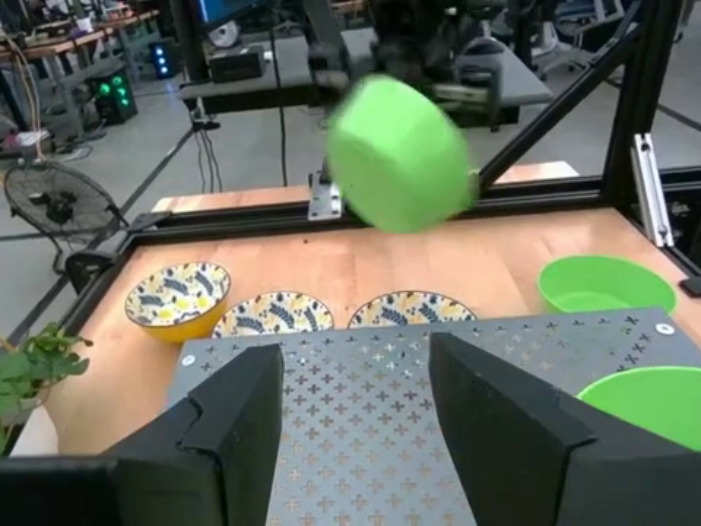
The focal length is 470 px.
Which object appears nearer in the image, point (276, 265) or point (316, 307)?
point (316, 307)

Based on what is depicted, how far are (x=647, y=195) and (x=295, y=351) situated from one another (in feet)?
1.826

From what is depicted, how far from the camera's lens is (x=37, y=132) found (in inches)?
150.65

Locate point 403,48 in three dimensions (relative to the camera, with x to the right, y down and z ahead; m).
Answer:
(0.044, -0.180, 0.403)

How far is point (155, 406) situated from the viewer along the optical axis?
0.459 metres

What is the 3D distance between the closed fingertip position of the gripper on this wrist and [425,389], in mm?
193

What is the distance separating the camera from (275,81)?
1018 mm

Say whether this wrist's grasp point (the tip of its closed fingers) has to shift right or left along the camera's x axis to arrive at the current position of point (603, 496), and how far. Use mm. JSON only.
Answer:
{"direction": "right", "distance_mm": 28}

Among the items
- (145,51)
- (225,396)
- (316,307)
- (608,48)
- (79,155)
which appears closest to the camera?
(225,396)

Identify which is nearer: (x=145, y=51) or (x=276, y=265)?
(x=276, y=265)

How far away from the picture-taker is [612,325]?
32.1 cm

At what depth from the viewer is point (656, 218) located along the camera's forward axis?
640 mm

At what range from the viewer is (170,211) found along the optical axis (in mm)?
812

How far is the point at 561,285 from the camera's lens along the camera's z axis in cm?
56.0

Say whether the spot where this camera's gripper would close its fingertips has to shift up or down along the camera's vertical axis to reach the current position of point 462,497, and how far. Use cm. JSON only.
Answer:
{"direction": "down", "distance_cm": 9.4}

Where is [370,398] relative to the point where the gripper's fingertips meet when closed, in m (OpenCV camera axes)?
(0.011, 0.061, 0.175)

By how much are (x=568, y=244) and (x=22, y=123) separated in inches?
182.15

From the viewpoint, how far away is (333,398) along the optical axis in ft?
0.940

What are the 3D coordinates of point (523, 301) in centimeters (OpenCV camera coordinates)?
(19.4, 4.4, 55.3)

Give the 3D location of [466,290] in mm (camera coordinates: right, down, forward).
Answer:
(137, 33, 579)

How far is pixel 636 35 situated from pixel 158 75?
583.6 cm

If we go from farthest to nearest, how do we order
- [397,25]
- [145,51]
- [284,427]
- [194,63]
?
[145,51]
[194,63]
[397,25]
[284,427]

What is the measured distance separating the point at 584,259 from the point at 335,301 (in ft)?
0.955

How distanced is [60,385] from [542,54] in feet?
14.955

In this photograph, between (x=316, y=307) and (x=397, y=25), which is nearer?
(x=397, y=25)

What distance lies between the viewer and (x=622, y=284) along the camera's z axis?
1.790 ft

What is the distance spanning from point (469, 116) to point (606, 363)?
221 mm
